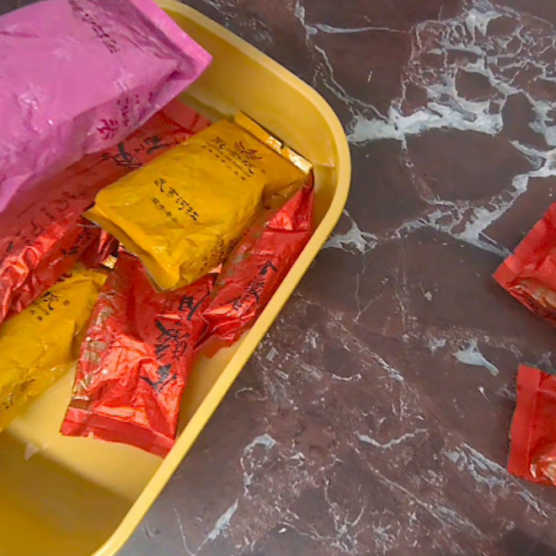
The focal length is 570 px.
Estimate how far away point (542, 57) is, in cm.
36.7
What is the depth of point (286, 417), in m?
0.306
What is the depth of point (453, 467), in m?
0.305
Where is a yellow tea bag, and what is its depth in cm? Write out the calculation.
Pixel: (178, 210)
Edge pixels: (162, 153), (242, 236)
Apparent size = √((242 − 162)² + (236 − 153)²) = 115 px
True size ≈ 5.5 cm
Depth = focal length × true size ÷ apparent size = 570 × 5.5 ÷ 115 = 27.3 cm
